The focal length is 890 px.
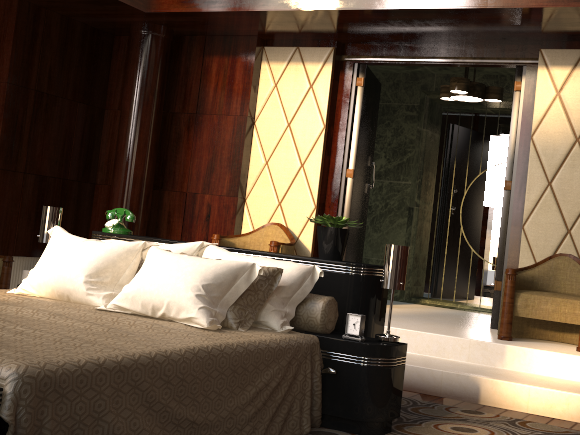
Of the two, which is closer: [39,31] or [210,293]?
[210,293]

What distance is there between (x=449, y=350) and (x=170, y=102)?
3.09 meters

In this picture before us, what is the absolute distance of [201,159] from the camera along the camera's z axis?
6762 millimetres

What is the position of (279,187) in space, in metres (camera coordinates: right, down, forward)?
(-0.08, -0.22, 6.53)

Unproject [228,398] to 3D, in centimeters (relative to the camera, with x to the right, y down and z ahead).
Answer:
(-20, 59, 293)

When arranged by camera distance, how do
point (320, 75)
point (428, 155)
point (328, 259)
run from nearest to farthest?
point (328, 259)
point (320, 75)
point (428, 155)

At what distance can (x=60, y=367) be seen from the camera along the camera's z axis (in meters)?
2.24

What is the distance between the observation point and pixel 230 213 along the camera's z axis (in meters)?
6.61

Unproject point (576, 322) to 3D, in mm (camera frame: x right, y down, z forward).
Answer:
(1647, 604, 5056)

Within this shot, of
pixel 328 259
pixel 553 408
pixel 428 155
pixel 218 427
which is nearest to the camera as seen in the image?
pixel 218 427

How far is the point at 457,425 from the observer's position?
3.89m

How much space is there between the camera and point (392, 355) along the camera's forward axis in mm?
3515

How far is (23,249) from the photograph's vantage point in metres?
6.60

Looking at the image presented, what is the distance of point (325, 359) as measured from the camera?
3555mm

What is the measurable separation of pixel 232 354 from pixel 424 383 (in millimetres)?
2006

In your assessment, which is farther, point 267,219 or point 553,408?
point 267,219

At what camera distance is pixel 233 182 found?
260 inches

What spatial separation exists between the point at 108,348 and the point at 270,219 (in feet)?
13.4

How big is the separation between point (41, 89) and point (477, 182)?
3.75 metres

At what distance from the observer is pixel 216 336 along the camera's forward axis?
3.08 meters

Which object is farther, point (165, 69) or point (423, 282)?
point (423, 282)

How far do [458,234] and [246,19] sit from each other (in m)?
2.92

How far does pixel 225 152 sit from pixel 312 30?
1.14 metres
